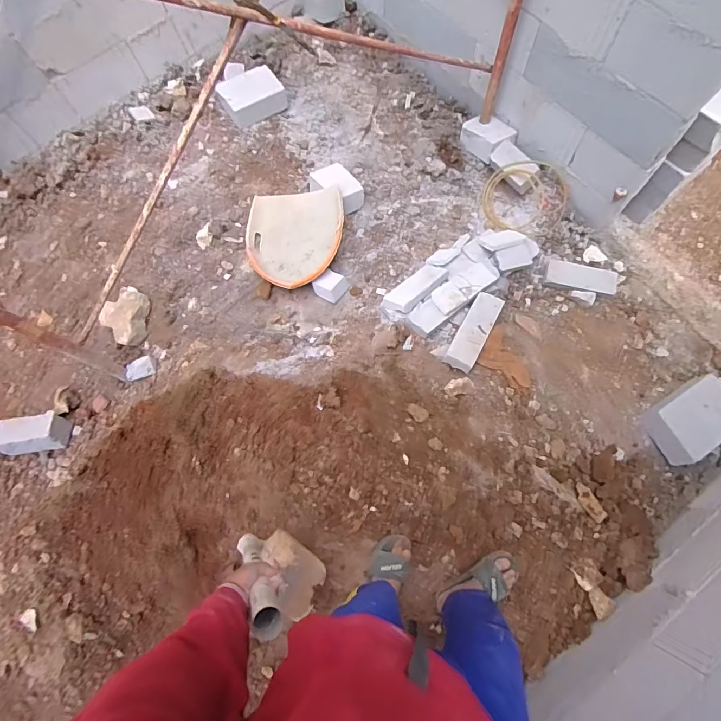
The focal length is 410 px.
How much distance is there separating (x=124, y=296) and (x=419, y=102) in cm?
160.4

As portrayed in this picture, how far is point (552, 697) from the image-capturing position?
1.092 metres

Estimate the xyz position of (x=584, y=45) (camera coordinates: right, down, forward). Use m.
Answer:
(0.738, -1.039, 1.366)

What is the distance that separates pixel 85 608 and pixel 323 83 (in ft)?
7.886

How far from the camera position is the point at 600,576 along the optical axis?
1.286 metres

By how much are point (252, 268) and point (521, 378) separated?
3.765ft

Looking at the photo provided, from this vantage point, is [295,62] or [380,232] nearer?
[380,232]

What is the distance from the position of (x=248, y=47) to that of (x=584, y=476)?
259.2 cm

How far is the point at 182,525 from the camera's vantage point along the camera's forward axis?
53.21 inches

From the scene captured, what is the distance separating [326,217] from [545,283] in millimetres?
969

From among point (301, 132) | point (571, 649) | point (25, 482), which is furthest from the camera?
point (301, 132)

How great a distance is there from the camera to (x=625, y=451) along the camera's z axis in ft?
5.076

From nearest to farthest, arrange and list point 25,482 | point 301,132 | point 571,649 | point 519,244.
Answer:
point 571,649
point 25,482
point 519,244
point 301,132

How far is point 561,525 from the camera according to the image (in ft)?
4.433

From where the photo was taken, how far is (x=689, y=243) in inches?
71.31

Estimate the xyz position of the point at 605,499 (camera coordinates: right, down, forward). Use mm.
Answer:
(857, 484, 1446)

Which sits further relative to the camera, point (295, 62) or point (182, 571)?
point (295, 62)

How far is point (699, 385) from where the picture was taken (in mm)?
1483

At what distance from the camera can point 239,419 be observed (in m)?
1.456

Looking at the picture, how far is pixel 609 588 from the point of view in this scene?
1280 millimetres

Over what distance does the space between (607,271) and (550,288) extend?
0.275 metres

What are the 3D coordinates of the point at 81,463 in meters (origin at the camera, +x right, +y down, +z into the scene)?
(-0.966, 0.356, 1.433)

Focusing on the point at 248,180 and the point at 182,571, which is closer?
the point at 182,571
